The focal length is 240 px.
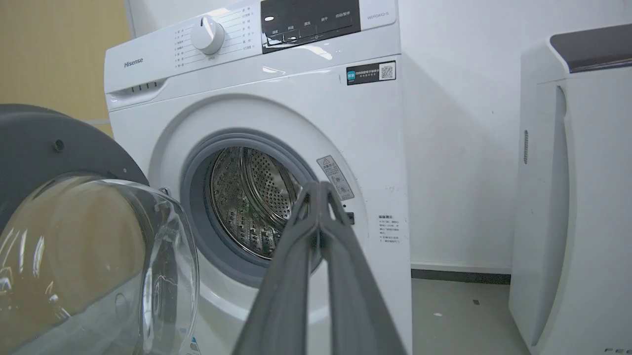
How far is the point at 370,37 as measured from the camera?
327 millimetres

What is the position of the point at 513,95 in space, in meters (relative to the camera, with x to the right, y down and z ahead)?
(0.573, -0.230, 0.687)

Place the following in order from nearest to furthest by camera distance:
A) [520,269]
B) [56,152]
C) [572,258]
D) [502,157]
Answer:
[56,152] → [572,258] → [520,269] → [502,157]

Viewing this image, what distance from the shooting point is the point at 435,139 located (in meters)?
0.78

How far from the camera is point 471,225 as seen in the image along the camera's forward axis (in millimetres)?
810

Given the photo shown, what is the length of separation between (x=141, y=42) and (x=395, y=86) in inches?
19.03

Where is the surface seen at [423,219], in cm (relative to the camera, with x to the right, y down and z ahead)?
(38.3, 15.9, 86.0)

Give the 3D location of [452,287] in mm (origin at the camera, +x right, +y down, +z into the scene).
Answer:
(488, 404, 859)

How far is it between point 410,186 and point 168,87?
75.5 centimetres

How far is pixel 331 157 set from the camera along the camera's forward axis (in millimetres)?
395

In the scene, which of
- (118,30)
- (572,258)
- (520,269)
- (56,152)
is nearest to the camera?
(56,152)

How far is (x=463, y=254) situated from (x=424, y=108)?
526mm

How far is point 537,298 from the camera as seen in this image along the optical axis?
0.54 meters

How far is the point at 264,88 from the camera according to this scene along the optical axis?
0.39 m

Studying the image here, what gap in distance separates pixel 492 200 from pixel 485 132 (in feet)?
0.72

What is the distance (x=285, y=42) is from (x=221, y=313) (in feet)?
1.92

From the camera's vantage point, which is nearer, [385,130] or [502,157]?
[385,130]

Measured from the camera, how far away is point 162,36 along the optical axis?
1.442 feet

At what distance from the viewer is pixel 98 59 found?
0.90 meters

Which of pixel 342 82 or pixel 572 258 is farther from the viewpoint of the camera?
pixel 572 258

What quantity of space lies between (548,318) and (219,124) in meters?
0.81

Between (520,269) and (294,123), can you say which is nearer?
(294,123)

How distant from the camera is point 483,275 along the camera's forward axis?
33.08 inches
